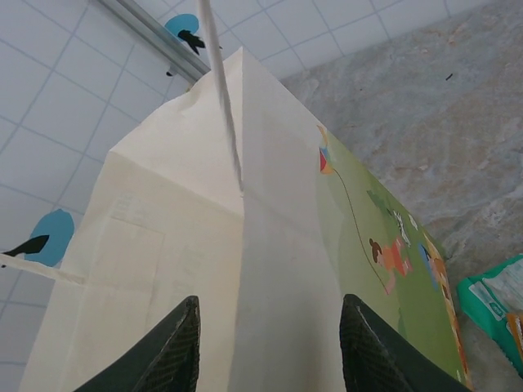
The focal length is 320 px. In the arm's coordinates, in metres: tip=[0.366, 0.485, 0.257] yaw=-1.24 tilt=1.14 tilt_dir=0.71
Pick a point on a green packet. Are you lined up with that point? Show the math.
Green packet: at (491, 294)
Spot straight below the gripper: (461, 360)
Error right in the picture ~ 0.036 m
Error up in the picture ~ 0.041 m
Picture right, in the arm's axes = (cos(yaw), sin(yaw)) = (cos(-1.24), sin(-1.24)) = (0.325, -0.946)
Picture up, in the arm's axes = (-sin(yaw), cos(yaw)) = (0.946, 0.325)
Move = error right * picture right + error up * picture up = 0.036 * (0.325, -0.946) + 0.041 * (0.946, 0.325) = (0.050, -0.021) m
Goal = tip + move = (0.366, 0.485) + (0.050, -0.021) = (0.416, 0.464) m
Distance to move = sqrt(0.050**2 + (-0.021)**2) = 0.054 m
Lined up (within 0.02 m)? 0.054 >= 0.02, so no
